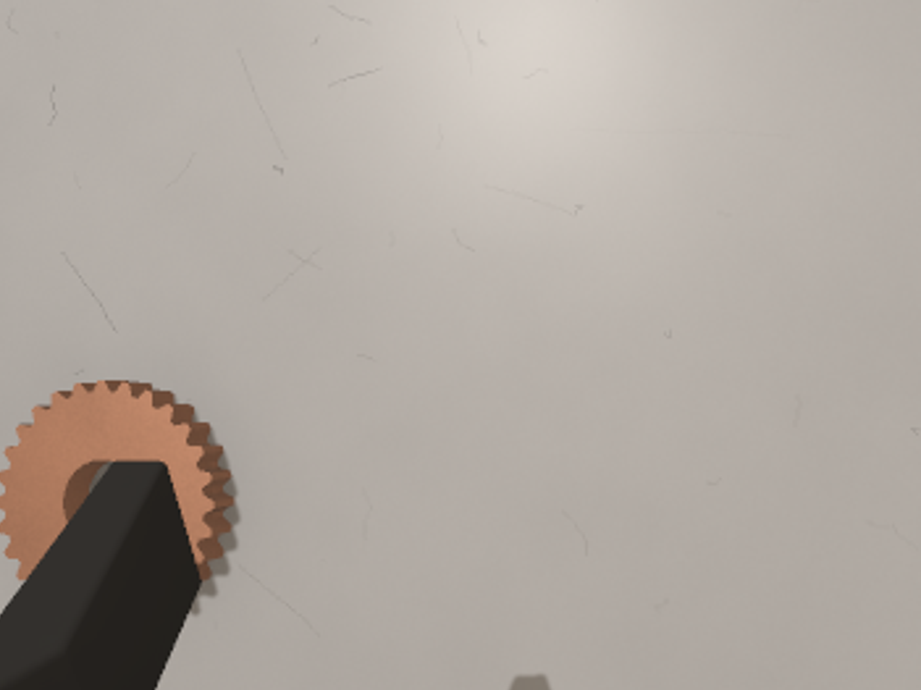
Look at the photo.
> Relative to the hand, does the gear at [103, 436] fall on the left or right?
The answer is left.
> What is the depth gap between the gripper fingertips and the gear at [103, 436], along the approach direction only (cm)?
Approx. 7.3 centimeters.
